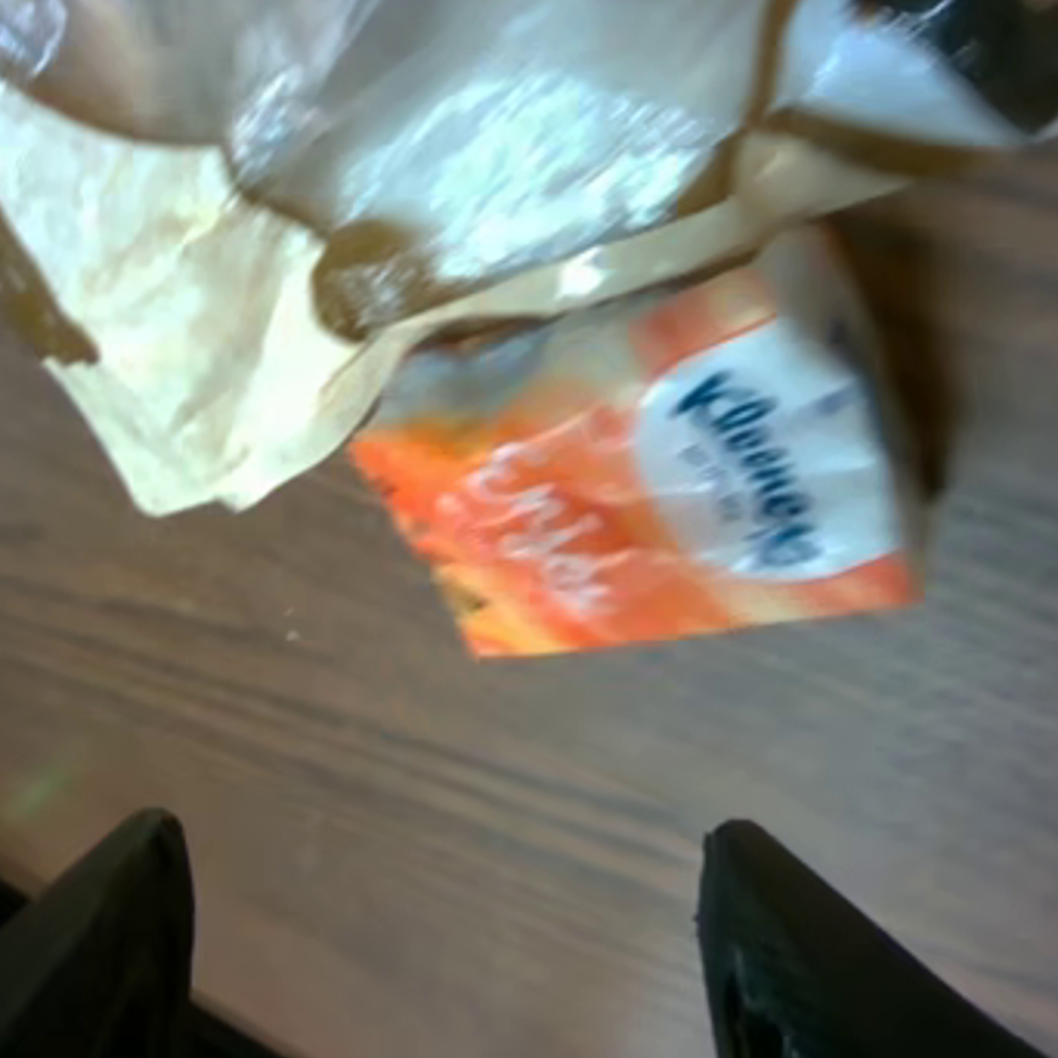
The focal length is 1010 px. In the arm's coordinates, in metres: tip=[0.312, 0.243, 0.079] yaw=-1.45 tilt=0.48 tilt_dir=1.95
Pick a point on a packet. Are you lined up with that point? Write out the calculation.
Packet: pixel (635, 468)
Going straight down, the gripper lands at: (655, 565)
Gap right in the image ≈ -0.004 m
Gap up in the image ≈ 0.015 m
Image right, in the arm's axes = (cos(yaw), sin(yaw)) = (cos(-1.45), sin(-1.45)) = (0.121, -0.993)
Image up, in the arm's axes = (-sin(yaw), cos(yaw)) = (0.993, 0.121)
Move = gap right × image right + gap up × image up = -0.004 × (0.121, -0.993) + 0.015 × (0.993, 0.121) = (0.014, 0.006) m
New position = tip + move = (0.312, 0.243) + (0.014, 0.006) = (0.326, 0.249) m
Distance to move = √(0.014² + 0.006²) = 0.015 m
Lined up (within 0.02 m)? 0.015 < 0.02, so yes
